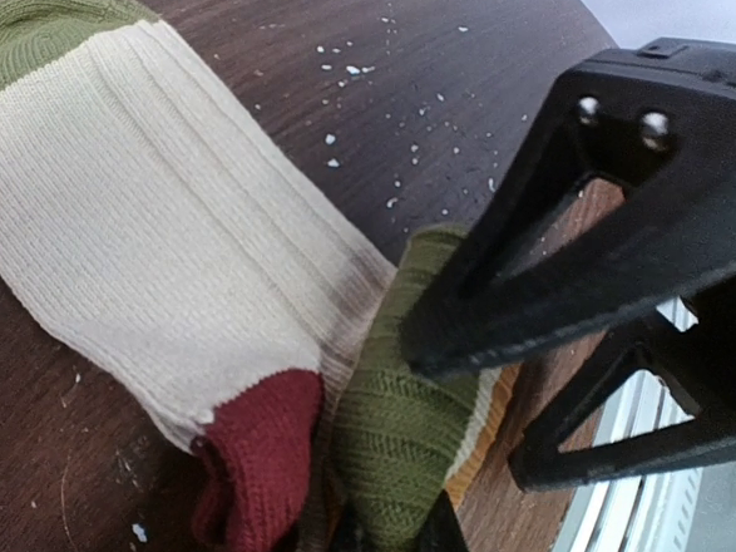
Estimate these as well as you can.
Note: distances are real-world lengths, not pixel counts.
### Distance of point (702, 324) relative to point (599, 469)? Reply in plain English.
The straight-line distance between point (599, 469) and point (702, 324) is 0.06 meters.

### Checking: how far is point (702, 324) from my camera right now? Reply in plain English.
Seen from the camera, point (702, 324) lies at a depth of 0.10 meters.

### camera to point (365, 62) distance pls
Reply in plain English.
Measured from the camera, point (365, 62) is 0.16 meters away.

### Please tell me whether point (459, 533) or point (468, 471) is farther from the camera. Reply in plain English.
Of point (459, 533) and point (468, 471), the one farther from the camera is point (468, 471).

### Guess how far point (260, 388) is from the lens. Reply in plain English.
Looking through the camera, point (260, 388) is about 0.08 meters away.

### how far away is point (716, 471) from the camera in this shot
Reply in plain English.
The distance between the lens and point (716, 471) is 0.22 meters.

